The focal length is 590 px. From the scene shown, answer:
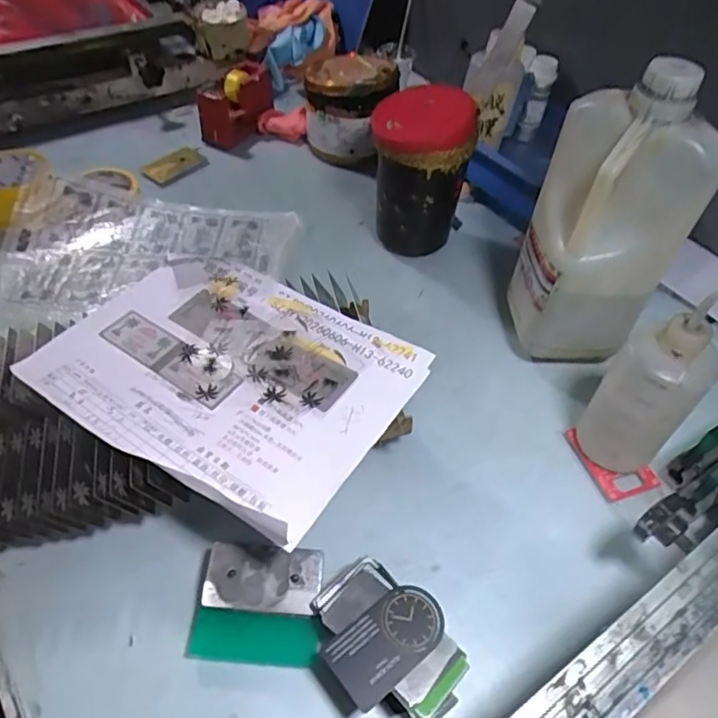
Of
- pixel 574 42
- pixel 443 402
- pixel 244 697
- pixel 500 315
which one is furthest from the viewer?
pixel 574 42

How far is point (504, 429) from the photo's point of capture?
0.599 meters

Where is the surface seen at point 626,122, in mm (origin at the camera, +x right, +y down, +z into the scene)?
(214, -189, 468)

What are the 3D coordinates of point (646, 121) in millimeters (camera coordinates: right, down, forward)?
(224, -186, 457)

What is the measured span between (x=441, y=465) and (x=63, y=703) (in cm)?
35.6

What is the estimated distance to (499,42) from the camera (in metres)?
0.636

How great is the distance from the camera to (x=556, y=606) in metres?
0.486

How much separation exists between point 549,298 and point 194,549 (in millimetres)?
400

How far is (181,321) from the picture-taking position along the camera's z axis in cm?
57.1

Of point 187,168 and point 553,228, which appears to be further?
point 187,168

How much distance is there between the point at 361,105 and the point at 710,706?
744 mm

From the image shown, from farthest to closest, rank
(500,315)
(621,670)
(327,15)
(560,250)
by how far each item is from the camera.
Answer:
(327,15) → (500,315) → (560,250) → (621,670)

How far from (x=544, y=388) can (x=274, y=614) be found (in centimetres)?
36.2

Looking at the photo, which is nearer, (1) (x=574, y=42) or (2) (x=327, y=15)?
(1) (x=574, y=42)

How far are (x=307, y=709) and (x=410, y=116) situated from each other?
1.889ft

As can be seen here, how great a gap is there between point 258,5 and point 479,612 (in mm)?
1144

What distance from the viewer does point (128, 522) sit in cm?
51.7

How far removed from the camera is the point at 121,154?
1006 millimetres

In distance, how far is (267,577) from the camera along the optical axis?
1.514 ft

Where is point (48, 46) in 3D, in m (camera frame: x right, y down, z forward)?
(-0.525, -0.528, 0.989)

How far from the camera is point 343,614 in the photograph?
43.3cm

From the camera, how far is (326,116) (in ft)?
2.724

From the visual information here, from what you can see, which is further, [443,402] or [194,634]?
[443,402]
